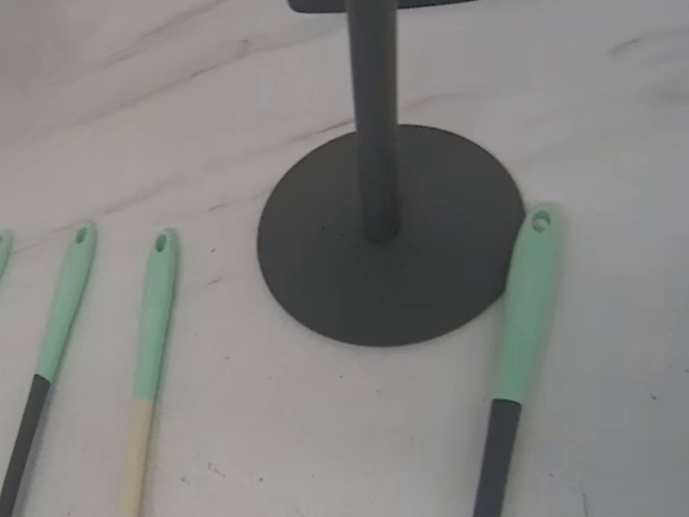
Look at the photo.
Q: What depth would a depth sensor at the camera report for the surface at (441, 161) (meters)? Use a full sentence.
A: From the viewpoint of this photo, the surface at (441, 161) is 0.460 meters away.
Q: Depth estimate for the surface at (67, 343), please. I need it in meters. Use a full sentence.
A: The surface at (67, 343) has a depth from the camera of 0.417 meters.
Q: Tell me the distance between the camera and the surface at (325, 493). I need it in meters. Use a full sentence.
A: The depth at the surface at (325, 493) is 0.366 meters.
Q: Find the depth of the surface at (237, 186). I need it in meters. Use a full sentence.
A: From the lens, the surface at (237, 186) is about 0.469 meters away.
